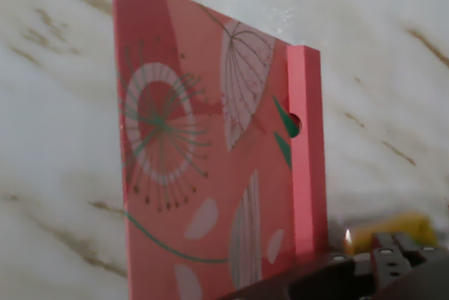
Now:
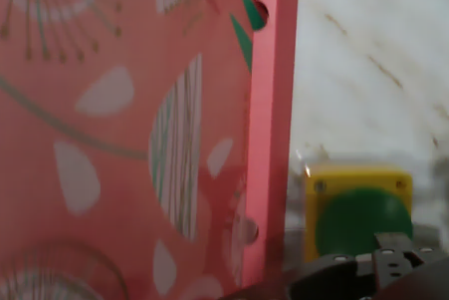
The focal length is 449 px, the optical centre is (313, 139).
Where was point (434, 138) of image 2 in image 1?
[447, 202]
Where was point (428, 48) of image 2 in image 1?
[433, 129]
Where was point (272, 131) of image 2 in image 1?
[312, 215]
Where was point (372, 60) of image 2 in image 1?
[388, 145]
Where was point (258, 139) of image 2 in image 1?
[301, 223]
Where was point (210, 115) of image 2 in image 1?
[265, 214]
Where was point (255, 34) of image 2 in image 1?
[292, 140]
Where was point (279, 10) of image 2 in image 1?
[308, 118]
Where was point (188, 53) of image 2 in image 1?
[248, 172]
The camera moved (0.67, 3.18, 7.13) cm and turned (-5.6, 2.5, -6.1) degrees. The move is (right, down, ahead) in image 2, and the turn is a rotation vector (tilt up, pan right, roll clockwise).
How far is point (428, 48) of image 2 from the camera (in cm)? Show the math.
In image 1: (433, 129)
Lens distortion: small
Without the rotation = (433, 129) rotated by (5.6, -2.5, 6.1) degrees = (416, 97)
Shift in y = 97 - 48 = 49 px
Pixels from centre = 97 - 139 = -42 px
Depth = (focal length * move down - pixels from centre * move ahead) / shift = (449 * 3.18 - (-42) * 7.13) / 49 = (1427.82 - (-299.46)) / 49 = 1727.28 / 49 = 35.3 cm
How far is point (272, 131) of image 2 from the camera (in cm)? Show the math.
In image 1: (312, 215)
Lens distortion: small
Without the rotation = (312, 215) rotated by (5.6, -2.5, 6.1) degrees = (287, 169)
Shift in y = 169 - 131 = 38 px
Pixels from centre = 169 - 139 = 30 px
Depth = (focal length * move down - pixels from centre * move ahead) / shift = (449 * 3.18 - 30 * 7.13) / 38 = (1427.82 - 213.9) / 38 = 1213.92 / 38 = 31.9 cm
